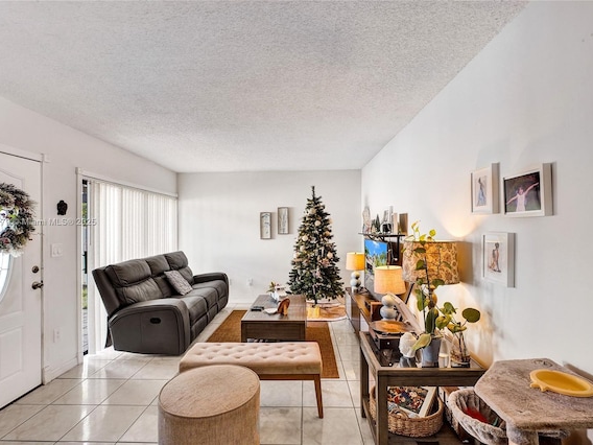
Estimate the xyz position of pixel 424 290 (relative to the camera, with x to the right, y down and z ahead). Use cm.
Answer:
(94, 50, 229)

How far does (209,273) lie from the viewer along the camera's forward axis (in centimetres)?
606

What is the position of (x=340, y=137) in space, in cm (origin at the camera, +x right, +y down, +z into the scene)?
(55, -105, 386)

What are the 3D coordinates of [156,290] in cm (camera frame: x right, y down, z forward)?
(-189, 92, 420)

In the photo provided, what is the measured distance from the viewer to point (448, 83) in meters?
2.37

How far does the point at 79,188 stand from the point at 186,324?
6.34 feet

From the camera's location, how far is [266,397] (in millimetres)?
2744

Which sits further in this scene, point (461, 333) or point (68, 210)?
point (68, 210)

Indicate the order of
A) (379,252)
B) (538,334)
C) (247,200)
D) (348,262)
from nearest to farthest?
(538,334)
(379,252)
(348,262)
(247,200)

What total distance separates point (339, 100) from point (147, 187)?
366 cm

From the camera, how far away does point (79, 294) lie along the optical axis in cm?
345

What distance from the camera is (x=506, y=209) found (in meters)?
1.67

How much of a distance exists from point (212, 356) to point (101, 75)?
228cm

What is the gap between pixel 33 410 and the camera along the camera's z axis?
8.42 ft

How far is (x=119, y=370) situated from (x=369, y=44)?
3754 mm

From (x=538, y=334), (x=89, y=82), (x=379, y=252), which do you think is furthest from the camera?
(x=379, y=252)

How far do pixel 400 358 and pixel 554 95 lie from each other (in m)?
1.62

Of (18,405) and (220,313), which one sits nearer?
(18,405)

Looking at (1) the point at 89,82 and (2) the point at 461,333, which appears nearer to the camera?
(2) the point at 461,333

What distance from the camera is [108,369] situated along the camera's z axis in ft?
10.9

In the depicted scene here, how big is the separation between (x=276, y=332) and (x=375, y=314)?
3.56 feet

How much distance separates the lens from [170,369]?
3.29m

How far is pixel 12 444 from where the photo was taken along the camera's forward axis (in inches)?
85.0
